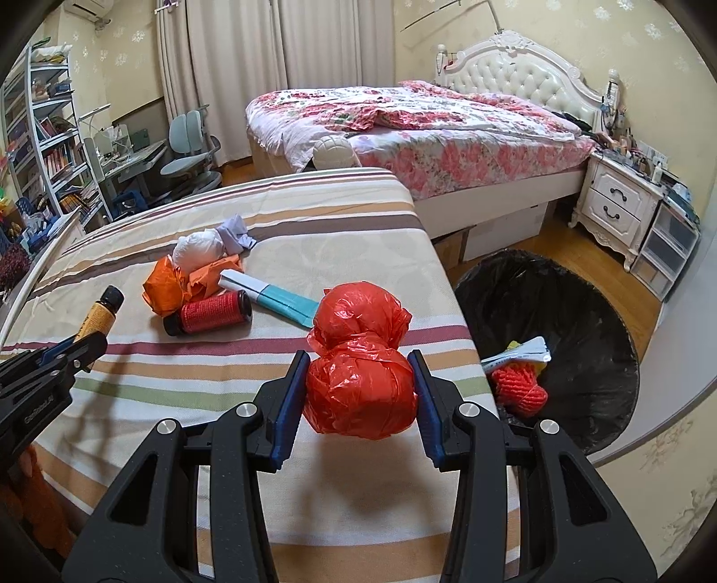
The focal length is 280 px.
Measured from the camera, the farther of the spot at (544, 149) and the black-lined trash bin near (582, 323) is the spot at (544, 149).
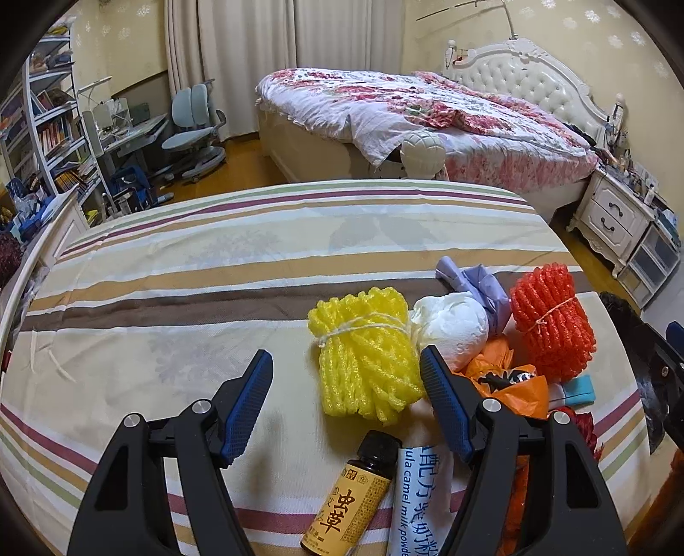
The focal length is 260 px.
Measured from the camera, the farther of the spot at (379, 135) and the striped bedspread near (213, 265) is the spot at (379, 135).
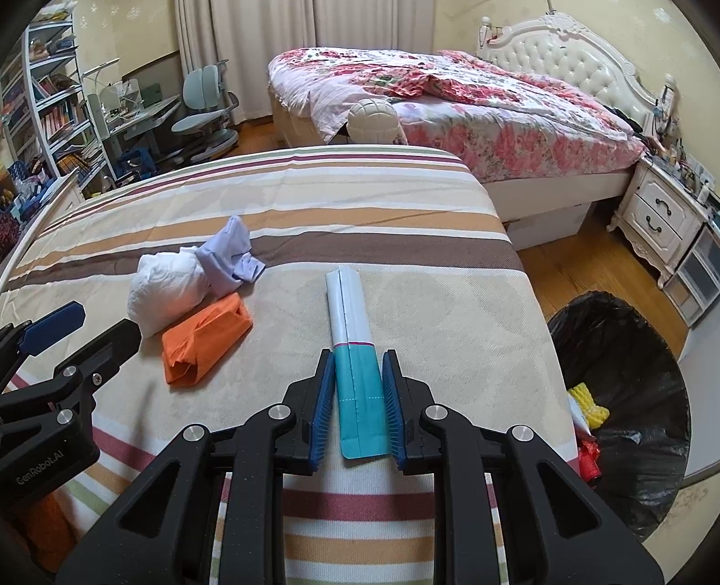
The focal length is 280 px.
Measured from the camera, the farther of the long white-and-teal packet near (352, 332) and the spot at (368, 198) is the spot at (368, 198).
